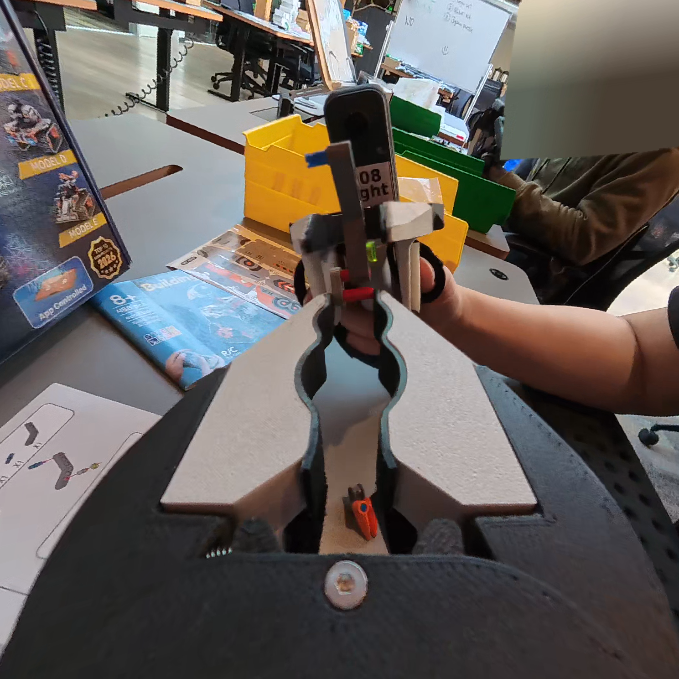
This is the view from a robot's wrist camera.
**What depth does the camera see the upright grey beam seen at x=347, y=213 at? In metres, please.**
Roughly 0.133 metres from the viewpoint.

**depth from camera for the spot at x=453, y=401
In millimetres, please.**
The depth is 84 millimetres.

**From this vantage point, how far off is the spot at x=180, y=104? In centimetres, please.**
335.7 centimetres.

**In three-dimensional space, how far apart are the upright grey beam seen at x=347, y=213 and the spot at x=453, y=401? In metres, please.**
It's about 0.082 metres.

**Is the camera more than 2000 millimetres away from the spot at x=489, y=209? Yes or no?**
no

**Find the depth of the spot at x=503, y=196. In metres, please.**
Depth: 0.728 metres.

